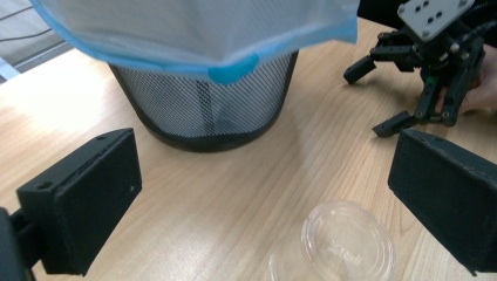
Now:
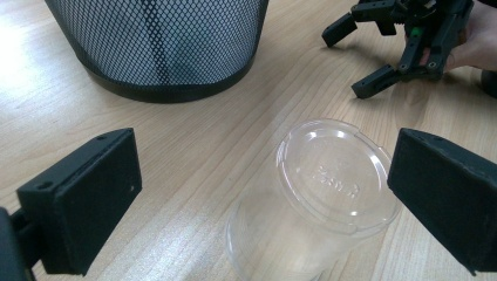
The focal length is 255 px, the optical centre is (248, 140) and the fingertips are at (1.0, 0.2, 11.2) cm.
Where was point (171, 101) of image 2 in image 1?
[216, 150]
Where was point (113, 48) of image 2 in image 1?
[169, 112]
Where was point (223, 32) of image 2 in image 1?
[260, 94]
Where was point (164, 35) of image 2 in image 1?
[213, 102]
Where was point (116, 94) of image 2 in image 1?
[170, 146]
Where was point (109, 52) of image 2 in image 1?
[166, 114]
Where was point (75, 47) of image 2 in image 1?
[135, 107]
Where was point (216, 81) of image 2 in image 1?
[252, 130]
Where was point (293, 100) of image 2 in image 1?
[320, 142]
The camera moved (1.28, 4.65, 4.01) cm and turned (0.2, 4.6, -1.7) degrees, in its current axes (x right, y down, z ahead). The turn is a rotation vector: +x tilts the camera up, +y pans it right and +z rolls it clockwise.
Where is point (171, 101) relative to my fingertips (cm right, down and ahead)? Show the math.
Match in image 1: (216, 150)
Lens distortion: small
Without the rotation = (216, 150) rotated by (-0.2, -4.6, 1.7) degrees = (195, 150)
Shift in y = 150 - 101 = 49 px
Pixels from centre = 150 - 140 = 10 px
Depth = (focal length * move down - pixels from centre * move ahead) / shift = (255 * 4.65 - 10 * 4.01) / 49 = (1185.75 - 40.1) / 49 = 1145.65 / 49 = 23.4 cm
Right of the camera = (x - centre x) * depth / focal length = (171 - 248) * 23.4 / 255 = -7.1 cm
Down from the camera = (y - centre y) * depth / focal length = (101 - 140) * 23.4 / 255 = -3.6 cm
Offset = (right, down, depth) - fingertips = (-7.1, -3.6, 23.4) - (1.0, 0.2, 11.2) = (-8.1, -3.8, 12.2) cm
Between the fingers? no
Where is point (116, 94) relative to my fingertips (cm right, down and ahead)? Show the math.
Match in image 1: (170, 146)
Lens distortion: small
Without the rotation = (170, 146) rotated by (-0.2, -4.6, 1.7) degrees = (147, 144)
Shift in y = 144 - 94 = 50 px
Pixels from centre = 144 - 140 = 4 px
Depth = (focal length * move down - pixels from centre * move ahead) / shift = (255 * 4.65 - 4 * 4.01) / 50 = (1185.75 - 16.04) / 50 = 1169.71 / 50 = 23.4 cm
Right of the camera = (x - centre x) * depth / focal length = (116 - 248) * 23.4 / 255 = -12.1 cm
Down from the camera = (y - centre y) * depth / focal length = (94 - 140) * 23.4 / 255 = -4.2 cm
Offset = (right, down, depth) - fingertips = (-12.1, -4.2, 23.4) - (1.0, 0.2, 11.2) = (-13.1, -4.4, 12.2) cm
Between the fingers? no
